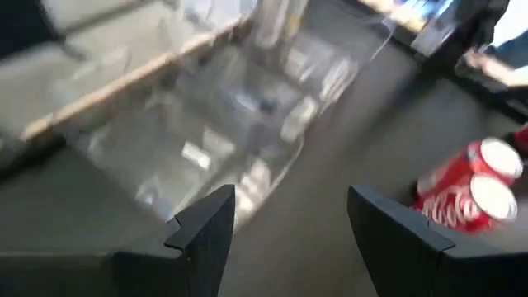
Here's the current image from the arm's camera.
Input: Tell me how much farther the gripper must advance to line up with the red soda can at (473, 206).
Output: 15.5 centimetres in the pointing direction.
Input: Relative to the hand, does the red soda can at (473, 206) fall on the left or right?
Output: Right, no doubt.
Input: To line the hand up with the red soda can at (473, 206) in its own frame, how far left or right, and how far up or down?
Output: Shift 21.6 centimetres right and 10.0 centimetres down.
